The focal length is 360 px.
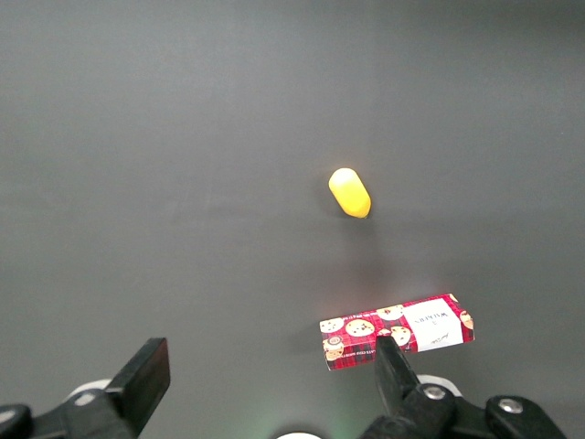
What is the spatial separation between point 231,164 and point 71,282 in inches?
13.82

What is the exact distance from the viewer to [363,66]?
21.06 inches

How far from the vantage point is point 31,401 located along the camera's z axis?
27.53 inches

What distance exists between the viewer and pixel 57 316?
0.628m

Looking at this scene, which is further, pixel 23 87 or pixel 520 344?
pixel 520 344

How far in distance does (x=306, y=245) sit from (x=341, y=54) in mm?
304

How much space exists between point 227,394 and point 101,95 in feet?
1.848

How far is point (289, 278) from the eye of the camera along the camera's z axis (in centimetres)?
61.4

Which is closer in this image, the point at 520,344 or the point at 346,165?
the point at 346,165

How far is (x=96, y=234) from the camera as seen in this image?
23.43 inches

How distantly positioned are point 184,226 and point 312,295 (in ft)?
0.816

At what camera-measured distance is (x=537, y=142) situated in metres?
0.563

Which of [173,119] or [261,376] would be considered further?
[261,376]

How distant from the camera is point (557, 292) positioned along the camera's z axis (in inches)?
24.29

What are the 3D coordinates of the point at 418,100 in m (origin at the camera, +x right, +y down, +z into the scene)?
(0.191, -0.193, 0.548)

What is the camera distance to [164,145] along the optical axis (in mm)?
564

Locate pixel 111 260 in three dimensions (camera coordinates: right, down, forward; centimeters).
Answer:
(-31.4, 6.2, 60.6)

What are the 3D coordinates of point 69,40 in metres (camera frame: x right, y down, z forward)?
(-0.339, -0.276, 0.530)

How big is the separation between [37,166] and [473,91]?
0.702 m

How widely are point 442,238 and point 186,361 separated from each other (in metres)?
0.508

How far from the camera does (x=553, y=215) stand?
58.9cm
